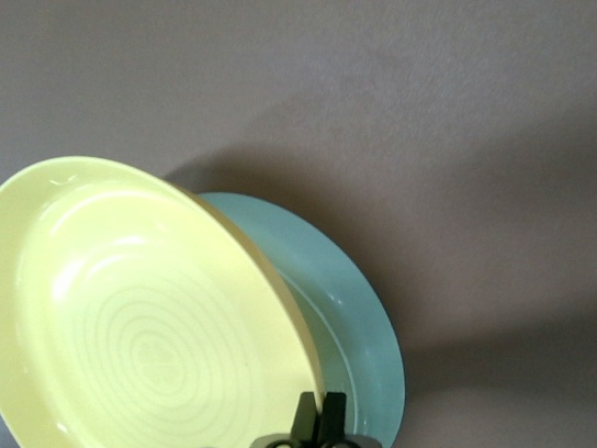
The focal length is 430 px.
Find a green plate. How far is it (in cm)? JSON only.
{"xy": [345, 317], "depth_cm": 19.5}
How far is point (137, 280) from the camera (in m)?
0.179
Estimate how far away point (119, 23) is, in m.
0.199
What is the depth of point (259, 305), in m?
0.160
